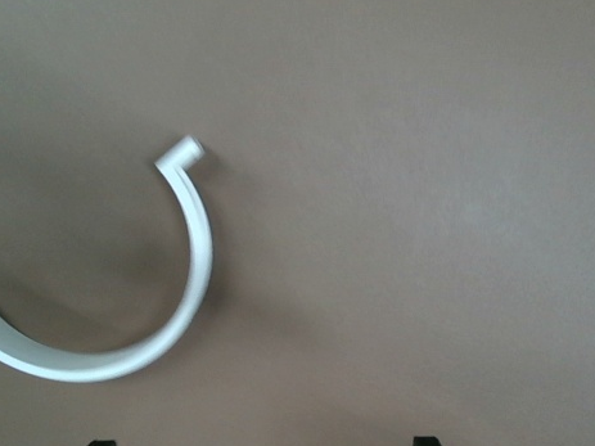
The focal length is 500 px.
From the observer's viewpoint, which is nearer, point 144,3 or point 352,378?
point 144,3

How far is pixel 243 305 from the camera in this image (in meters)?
0.32

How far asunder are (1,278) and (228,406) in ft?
0.54

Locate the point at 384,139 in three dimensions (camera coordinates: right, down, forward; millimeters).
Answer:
(53, -51, 309)

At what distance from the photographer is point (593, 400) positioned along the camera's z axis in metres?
0.34

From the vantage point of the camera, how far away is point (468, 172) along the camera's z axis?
0.31 meters

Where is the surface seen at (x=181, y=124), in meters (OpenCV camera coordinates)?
(-0.069, -0.058, 0.302)

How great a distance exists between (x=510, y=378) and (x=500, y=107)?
180 mm

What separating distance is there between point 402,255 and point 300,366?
0.327ft

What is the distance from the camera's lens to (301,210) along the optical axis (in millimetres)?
312

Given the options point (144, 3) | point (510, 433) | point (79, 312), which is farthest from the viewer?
point (510, 433)

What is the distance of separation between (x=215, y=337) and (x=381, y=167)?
0.15 m

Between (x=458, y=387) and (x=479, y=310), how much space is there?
5.6cm

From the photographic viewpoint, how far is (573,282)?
325 millimetres

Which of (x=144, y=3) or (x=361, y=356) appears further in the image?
(x=361, y=356)

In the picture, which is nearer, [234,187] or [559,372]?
[234,187]

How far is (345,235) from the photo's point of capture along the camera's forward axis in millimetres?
315

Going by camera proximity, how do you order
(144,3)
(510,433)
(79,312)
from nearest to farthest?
(144,3) → (79,312) → (510,433)

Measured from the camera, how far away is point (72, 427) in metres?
0.32

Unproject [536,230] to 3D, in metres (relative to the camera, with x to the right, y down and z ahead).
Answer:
(0.154, 0.005, 0.320)

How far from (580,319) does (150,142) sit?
0.990 ft

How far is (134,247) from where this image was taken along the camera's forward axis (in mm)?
310

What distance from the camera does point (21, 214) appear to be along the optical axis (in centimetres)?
30.5
